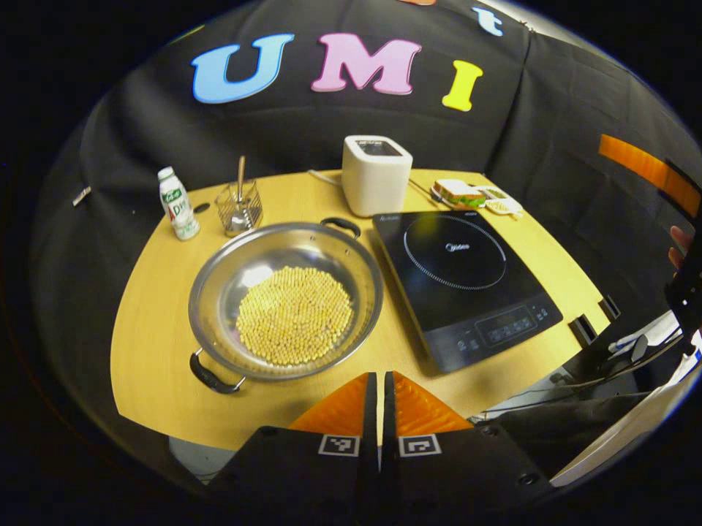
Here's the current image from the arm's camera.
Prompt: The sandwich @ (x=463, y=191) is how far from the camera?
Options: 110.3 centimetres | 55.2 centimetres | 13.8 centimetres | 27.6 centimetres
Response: 55.2 centimetres

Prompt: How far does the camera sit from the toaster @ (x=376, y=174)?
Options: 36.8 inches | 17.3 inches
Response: 17.3 inches

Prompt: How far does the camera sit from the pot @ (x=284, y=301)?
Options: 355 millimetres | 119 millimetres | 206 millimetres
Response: 355 millimetres

